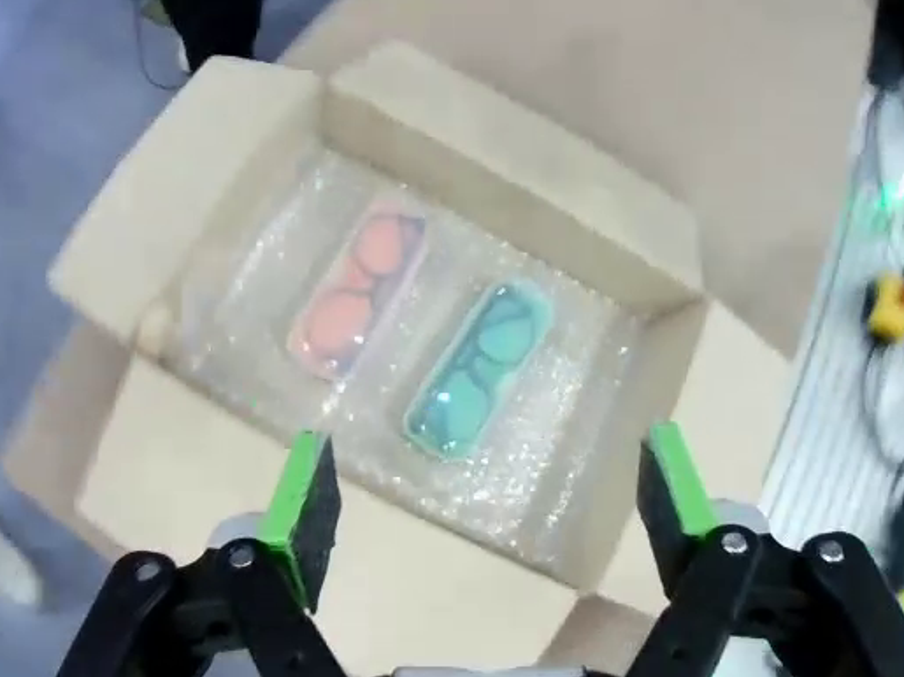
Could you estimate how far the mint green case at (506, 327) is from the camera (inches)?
20.2 in.

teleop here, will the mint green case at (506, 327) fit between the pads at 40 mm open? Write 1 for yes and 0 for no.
0

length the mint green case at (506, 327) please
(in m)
0.163 m.

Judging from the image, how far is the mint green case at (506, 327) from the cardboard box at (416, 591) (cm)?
22.0 cm.

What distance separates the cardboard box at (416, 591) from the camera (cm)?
38.7 cm.

